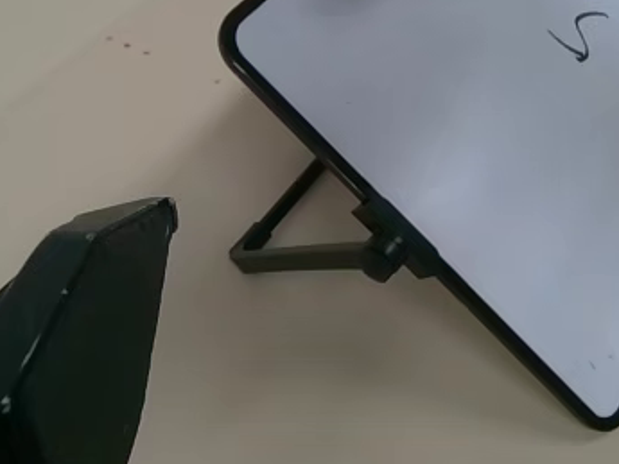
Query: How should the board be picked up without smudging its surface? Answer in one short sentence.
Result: Grip it by its black frame and keep off the white face.
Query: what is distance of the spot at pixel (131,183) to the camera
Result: roughly 0.354m
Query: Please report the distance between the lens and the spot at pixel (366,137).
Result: roughly 0.229m
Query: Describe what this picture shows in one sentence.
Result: A black-framed whiteboard with a small black handwritten mark sits at an angle against a pale beige surface, with a dark angled bracket at its edge and a dark gripper finger at the lower left.
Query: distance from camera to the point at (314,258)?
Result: roughly 0.257m
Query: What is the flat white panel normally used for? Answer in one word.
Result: Writing
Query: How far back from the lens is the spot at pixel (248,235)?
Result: roughly 0.319m
